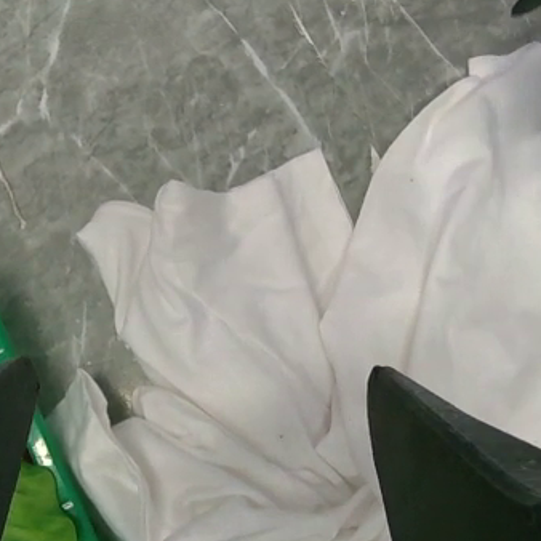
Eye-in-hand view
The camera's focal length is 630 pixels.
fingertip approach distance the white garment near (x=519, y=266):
19 cm
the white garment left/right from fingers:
19 cm to the right
